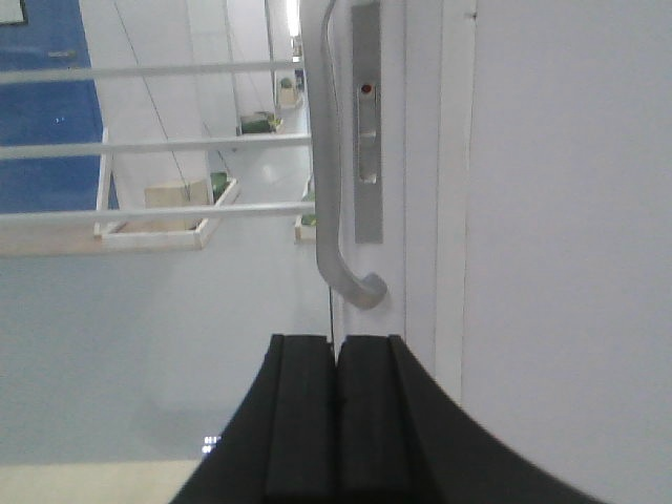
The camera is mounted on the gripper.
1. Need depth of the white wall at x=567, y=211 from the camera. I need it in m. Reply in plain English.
The range from the camera to the white wall at x=567, y=211 is 0.515m.
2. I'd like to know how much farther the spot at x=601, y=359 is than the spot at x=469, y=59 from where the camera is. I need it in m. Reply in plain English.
The additional distance from the camera to the spot at x=601, y=359, beyond the spot at x=469, y=59, is 0.102m.
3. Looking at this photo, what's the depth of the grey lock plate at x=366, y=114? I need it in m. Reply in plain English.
Along the camera's viewing axis, the grey lock plate at x=366, y=114 is 0.479m out.
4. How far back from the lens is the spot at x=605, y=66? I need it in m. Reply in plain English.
From where the picture was taken, the spot at x=605, y=66 is about 0.464m away.
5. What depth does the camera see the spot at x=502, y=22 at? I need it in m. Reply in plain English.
The spot at x=502, y=22 has a depth from the camera of 0.451m.
